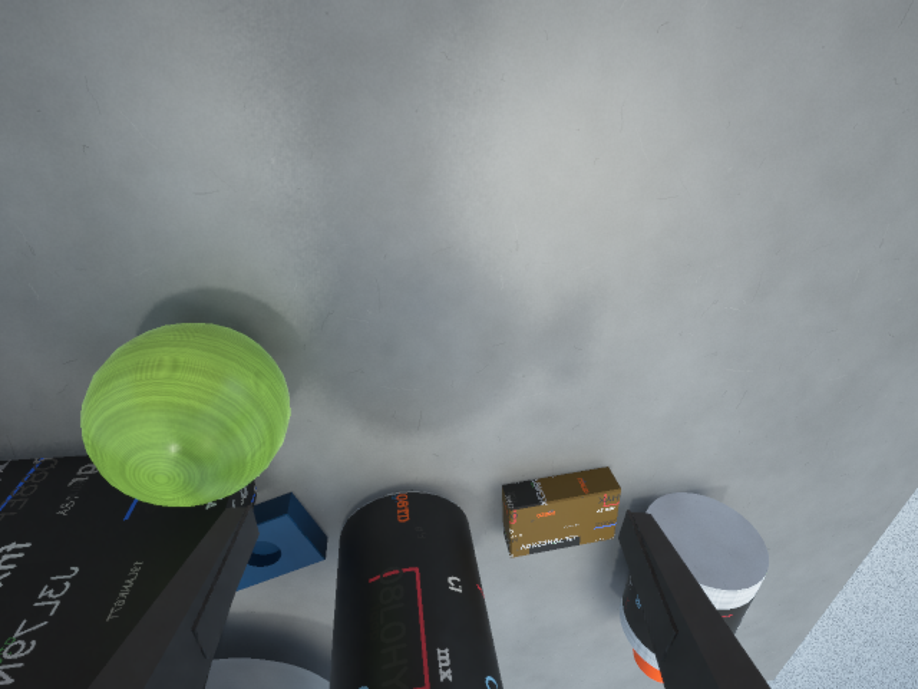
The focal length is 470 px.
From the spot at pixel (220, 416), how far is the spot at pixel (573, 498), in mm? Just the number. 165
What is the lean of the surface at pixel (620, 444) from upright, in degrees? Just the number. 90
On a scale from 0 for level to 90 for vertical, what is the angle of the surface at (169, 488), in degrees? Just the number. 10
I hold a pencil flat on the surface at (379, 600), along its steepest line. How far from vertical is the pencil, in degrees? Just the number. 0
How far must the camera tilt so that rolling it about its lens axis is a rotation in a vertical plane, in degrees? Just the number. 58
